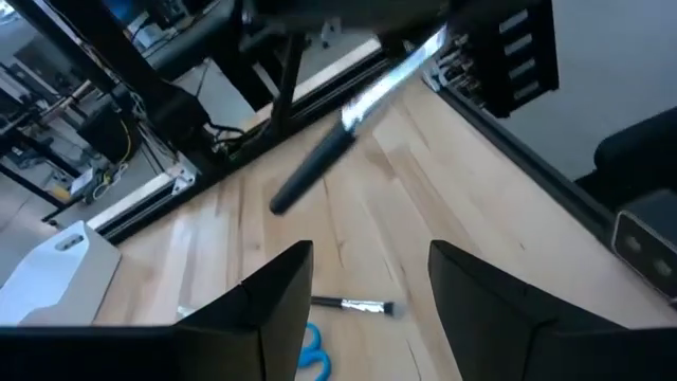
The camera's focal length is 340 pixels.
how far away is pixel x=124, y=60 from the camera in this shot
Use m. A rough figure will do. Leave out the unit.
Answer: 0.44
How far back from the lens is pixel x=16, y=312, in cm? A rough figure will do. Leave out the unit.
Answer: 51
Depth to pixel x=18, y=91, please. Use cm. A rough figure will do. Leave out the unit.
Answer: 400
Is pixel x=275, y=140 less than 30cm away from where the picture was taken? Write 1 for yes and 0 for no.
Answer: 0
